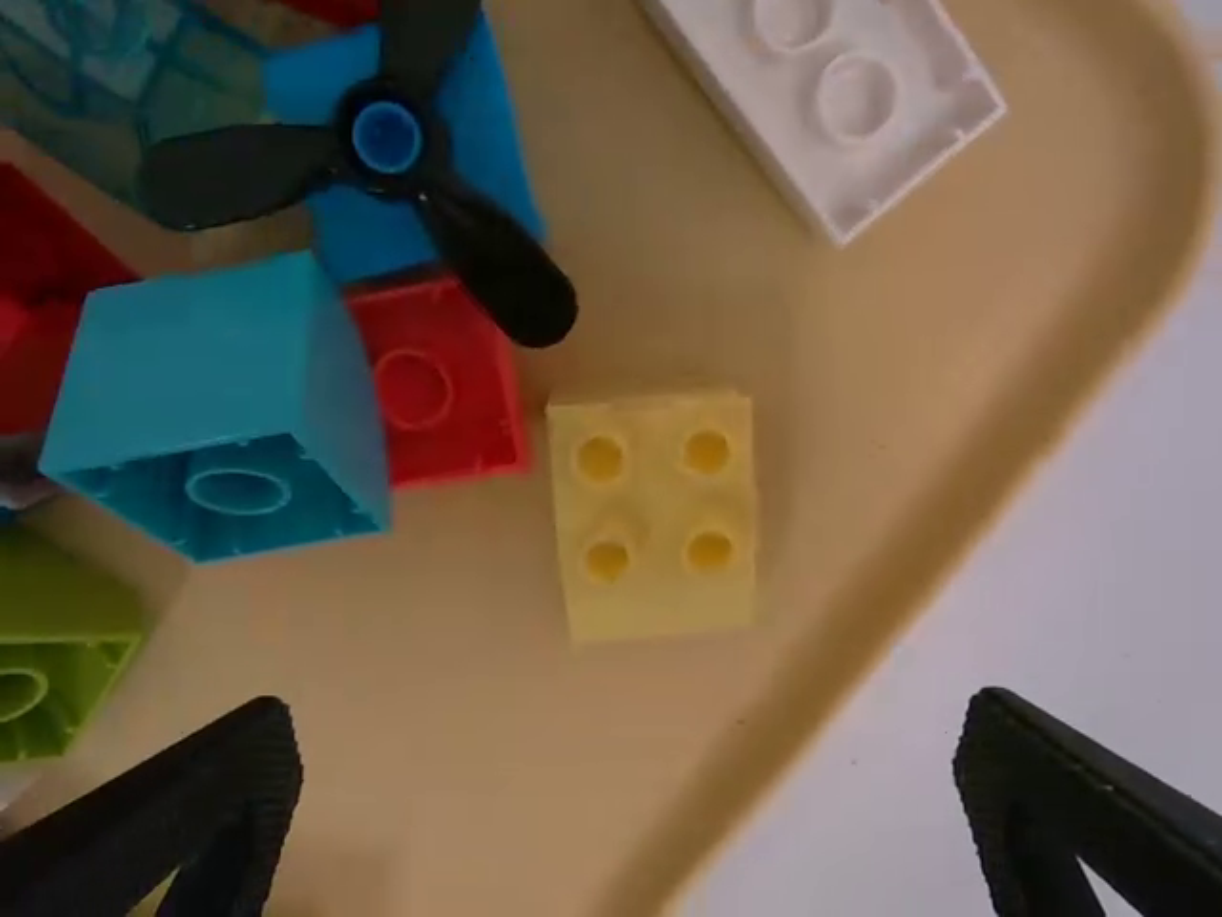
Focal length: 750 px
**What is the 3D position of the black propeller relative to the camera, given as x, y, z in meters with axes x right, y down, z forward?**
(-0.022, -0.033, 0.104)

